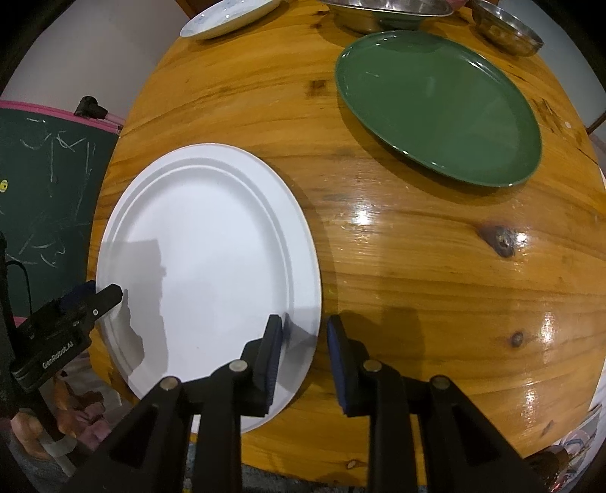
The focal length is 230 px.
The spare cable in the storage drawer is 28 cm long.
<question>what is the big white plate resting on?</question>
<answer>on the wooden table</answer>
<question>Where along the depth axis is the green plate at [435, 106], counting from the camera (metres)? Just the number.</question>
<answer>0.124</answer>
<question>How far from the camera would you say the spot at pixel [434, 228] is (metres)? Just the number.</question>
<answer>0.125</answer>
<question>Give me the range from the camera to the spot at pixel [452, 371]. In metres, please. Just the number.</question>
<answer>0.114</answer>
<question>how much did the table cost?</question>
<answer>can't tell from a photo</answer>
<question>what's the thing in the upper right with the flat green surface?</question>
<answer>It's a green oval-looking plate.</answer>
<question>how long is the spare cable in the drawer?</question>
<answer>The spare cable is 28 cm long.</answer>
